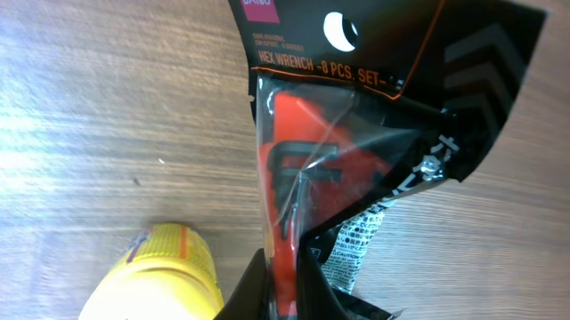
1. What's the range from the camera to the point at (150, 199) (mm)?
193
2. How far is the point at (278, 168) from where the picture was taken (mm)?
74
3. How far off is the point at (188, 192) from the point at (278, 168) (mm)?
144
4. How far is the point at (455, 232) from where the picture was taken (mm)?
281
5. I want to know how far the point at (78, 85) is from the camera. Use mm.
179
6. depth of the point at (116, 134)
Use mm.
186
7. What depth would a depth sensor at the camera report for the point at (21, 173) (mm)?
170
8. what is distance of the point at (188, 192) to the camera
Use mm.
201
